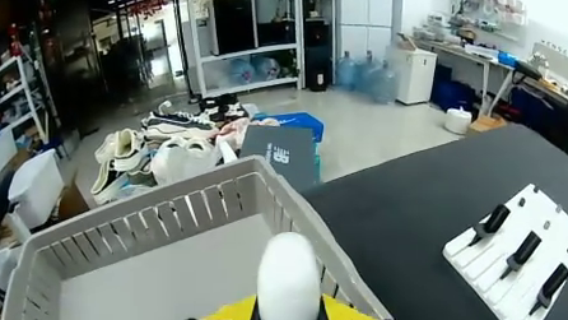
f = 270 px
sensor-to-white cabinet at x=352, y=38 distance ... 2.81 m.
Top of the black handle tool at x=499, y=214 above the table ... 0.04 m.
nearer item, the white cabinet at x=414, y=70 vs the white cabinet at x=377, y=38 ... The white cabinet at x=414, y=70.
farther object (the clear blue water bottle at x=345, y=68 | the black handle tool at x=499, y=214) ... The clear blue water bottle.
